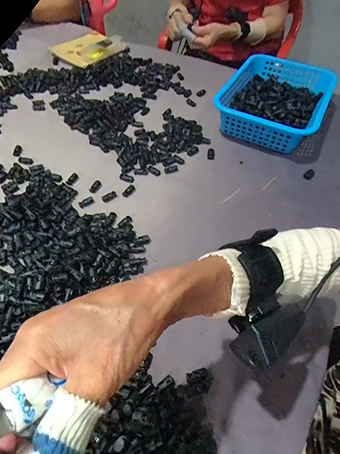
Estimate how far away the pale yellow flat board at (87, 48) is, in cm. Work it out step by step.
Edges: (61, 59), (121, 38)
Physical size ≈ 19.2 cm
Size in pixels = √((121 - 61)² + (59 - 38)²) = 64 px
Focal length ≈ 290 px
Distance = focal length · physical size / size in pixels = 290 · 19.2 / 64 = 87.0 cm
